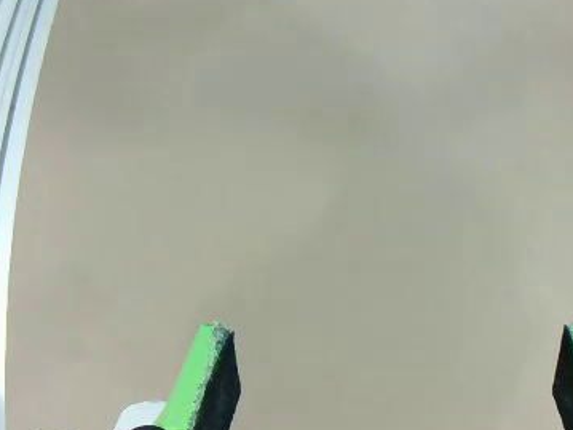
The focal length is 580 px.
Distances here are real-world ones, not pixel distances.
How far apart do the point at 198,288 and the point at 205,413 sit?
229 millimetres

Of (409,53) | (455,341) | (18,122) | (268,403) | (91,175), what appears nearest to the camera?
(268,403)

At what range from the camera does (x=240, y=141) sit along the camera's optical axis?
388 mm

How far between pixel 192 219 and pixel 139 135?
0.246 ft

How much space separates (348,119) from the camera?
1.343 ft

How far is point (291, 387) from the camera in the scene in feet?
1.02

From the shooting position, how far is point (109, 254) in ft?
1.11

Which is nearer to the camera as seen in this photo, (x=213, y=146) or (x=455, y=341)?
(x=455, y=341)

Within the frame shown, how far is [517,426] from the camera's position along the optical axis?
12.13 inches

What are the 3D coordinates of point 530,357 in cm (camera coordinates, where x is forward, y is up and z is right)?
(33.1, -9.0, 14.9)

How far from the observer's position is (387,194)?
0.38m

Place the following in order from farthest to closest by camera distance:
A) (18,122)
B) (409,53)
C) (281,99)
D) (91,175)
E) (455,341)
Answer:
(18,122) → (409,53) → (281,99) → (91,175) → (455,341)

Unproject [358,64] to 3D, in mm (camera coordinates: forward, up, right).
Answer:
(439, 116, 54)

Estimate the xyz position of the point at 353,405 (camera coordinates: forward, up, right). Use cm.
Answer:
(30.8, -10.5, 3.5)

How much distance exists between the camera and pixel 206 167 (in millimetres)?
376

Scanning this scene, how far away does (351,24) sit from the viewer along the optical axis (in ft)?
1.52

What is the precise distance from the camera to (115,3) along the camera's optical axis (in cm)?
44.5

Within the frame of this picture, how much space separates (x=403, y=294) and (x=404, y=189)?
0.08 meters

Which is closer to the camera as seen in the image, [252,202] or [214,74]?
[252,202]

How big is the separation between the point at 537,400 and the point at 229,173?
9.45 inches

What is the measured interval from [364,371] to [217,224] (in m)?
0.12

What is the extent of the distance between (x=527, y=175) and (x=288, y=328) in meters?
0.21

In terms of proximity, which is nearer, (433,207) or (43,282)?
(43,282)
